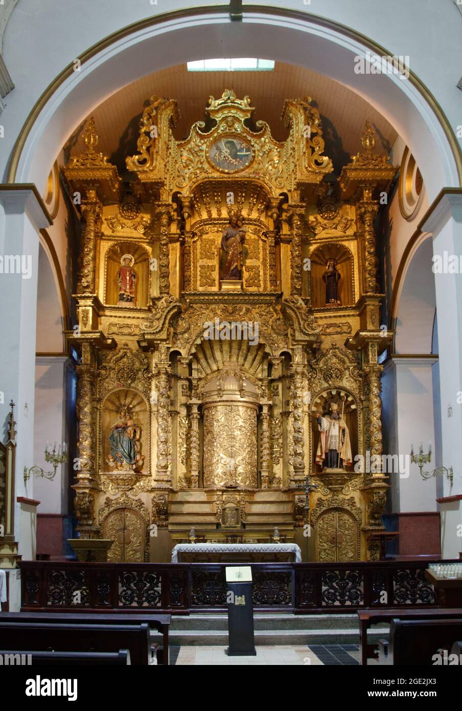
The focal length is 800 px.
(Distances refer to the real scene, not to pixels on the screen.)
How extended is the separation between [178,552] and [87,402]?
4696mm

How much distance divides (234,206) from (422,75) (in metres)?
6.60

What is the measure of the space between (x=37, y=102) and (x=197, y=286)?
6.55 metres

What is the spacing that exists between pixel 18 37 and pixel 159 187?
5716 mm

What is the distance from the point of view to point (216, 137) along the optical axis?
1827 cm

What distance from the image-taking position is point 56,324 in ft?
56.7

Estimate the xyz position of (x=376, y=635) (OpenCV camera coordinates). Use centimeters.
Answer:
(188, 361, 1032)

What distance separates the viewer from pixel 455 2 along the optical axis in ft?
42.9

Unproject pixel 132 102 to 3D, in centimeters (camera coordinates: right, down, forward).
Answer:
(-235, -601, 1897)

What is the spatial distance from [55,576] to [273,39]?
928 centimetres

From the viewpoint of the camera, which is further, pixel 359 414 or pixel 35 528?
pixel 359 414

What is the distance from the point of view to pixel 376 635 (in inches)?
406

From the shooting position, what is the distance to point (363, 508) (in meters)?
17.2

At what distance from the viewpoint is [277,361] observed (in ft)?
58.0

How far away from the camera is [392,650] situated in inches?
265

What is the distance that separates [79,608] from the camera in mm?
10789

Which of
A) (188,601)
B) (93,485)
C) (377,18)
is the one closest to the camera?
(188,601)

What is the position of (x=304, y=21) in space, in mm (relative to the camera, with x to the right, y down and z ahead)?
(1201, -5463, 13102)

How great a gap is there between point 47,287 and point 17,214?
482 centimetres

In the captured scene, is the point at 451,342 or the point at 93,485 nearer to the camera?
the point at 451,342

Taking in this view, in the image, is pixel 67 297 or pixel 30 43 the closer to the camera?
pixel 30 43

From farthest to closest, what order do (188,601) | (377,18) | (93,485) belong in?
(93,485), (377,18), (188,601)

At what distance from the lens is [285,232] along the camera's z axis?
18484mm
